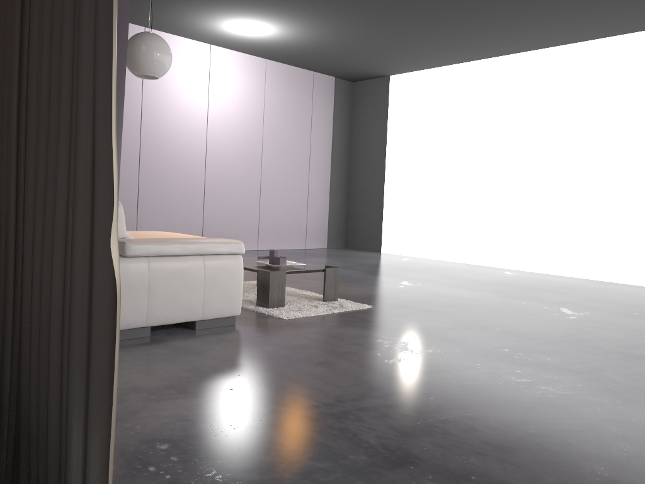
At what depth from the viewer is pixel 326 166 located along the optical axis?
31.8ft

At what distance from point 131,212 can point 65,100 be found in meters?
6.54

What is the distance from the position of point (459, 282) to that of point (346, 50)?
382cm

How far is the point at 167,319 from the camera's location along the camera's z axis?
3157 mm

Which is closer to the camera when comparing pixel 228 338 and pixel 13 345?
pixel 13 345

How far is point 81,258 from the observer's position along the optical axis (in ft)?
3.43

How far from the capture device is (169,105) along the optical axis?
766cm

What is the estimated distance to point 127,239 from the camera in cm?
308

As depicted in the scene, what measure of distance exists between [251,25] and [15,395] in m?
6.32

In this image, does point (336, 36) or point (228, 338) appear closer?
point (228, 338)

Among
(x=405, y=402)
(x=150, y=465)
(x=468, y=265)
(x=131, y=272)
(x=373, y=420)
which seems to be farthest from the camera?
(x=468, y=265)

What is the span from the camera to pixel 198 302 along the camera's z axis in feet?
10.8

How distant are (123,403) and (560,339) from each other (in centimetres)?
266

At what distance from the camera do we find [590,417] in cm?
219

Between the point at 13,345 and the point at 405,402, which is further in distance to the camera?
the point at 405,402

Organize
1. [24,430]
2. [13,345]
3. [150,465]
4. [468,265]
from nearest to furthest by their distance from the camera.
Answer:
1. [24,430]
2. [13,345]
3. [150,465]
4. [468,265]

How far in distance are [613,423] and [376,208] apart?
7525 millimetres

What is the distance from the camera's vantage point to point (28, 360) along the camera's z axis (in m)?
1.31

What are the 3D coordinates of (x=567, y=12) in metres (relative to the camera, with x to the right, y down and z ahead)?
(2.68, -2.21, 6.09)

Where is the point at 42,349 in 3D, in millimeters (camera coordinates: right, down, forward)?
(-595, 287, 1186)

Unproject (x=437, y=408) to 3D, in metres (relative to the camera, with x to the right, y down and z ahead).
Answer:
(0.45, 0.77, 2.21)

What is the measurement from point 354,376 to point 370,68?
7160 mm

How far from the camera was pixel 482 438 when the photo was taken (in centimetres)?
194
